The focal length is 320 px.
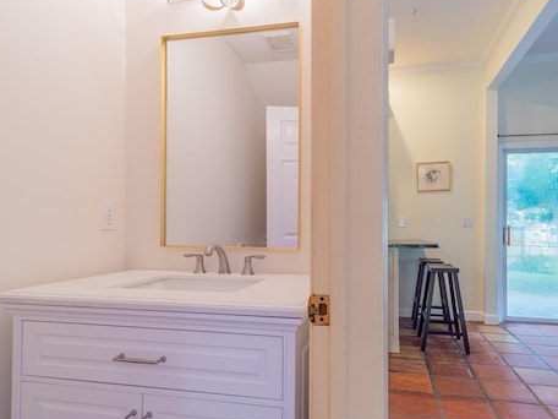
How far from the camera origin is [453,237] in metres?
3.21

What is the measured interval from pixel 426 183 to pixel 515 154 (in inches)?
41.2

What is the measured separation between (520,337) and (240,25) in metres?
3.35

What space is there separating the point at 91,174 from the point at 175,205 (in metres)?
0.36

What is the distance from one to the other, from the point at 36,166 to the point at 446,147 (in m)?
3.36

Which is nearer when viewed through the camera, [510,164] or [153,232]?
[153,232]

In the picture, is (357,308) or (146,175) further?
(146,175)

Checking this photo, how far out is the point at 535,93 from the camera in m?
3.11

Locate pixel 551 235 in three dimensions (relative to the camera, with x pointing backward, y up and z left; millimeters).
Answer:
(-3039, -279, -2933)

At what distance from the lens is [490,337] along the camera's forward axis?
8.73ft

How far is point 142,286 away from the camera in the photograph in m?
1.39

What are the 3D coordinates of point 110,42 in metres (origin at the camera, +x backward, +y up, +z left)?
(-1.66, 0.77, 0.76)

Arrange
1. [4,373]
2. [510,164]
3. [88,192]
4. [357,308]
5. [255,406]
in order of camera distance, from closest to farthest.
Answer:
[357,308] → [255,406] → [4,373] → [88,192] → [510,164]

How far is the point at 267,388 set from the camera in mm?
840

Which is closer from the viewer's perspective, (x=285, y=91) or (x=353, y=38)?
(x=353, y=38)

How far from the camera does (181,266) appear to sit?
1.63 meters

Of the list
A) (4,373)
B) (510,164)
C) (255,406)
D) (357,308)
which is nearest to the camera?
(357,308)

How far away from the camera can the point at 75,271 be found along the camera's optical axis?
4.79 ft

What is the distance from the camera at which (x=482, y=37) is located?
109 inches

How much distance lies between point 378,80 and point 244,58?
1.16 m

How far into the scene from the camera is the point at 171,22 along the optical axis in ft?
5.51

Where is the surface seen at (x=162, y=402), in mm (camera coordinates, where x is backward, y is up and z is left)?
(-940, -551, 324)

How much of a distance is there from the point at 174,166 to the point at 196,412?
1.13m
